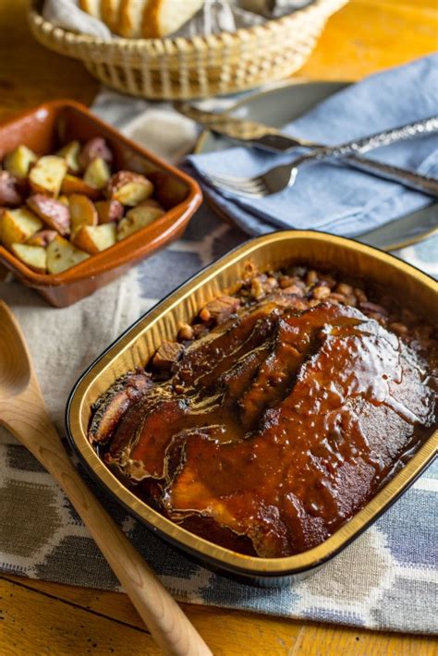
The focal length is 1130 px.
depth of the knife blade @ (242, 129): 88.6 cm
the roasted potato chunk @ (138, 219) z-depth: 80.0 cm
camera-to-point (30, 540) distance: 67.9 cm
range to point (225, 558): 59.4 cm
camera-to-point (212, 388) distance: 66.6 cm
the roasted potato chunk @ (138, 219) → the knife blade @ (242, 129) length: 13.9 cm
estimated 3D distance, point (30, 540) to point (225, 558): 14.5 cm
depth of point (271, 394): 64.5 cm
